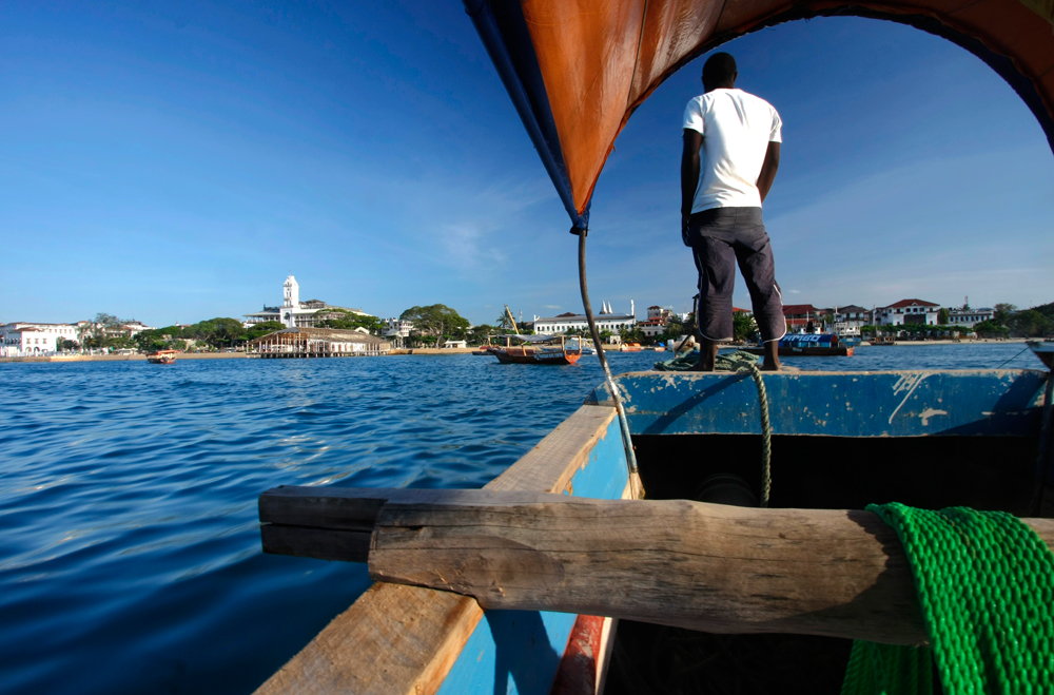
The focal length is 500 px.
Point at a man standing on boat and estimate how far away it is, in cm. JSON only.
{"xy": [728, 205], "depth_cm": 269.5}
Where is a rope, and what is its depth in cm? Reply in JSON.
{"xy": [608, 379], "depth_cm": 234.4}
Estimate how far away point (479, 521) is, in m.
1.151
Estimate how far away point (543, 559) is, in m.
1.118
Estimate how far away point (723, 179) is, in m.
2.704
